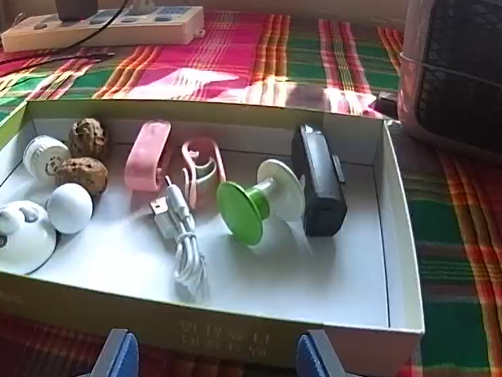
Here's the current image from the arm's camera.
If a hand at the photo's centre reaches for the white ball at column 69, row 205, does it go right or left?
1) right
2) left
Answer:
2) left
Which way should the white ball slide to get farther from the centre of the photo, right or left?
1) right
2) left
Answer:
2) left
